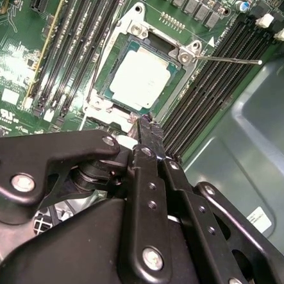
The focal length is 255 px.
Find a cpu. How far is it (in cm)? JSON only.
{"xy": [140, 80], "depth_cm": 21.7}
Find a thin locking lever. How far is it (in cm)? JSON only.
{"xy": [236, 60], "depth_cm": 16.5}
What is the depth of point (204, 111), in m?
0.239
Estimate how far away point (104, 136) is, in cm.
11.7
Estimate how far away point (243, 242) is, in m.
0.100
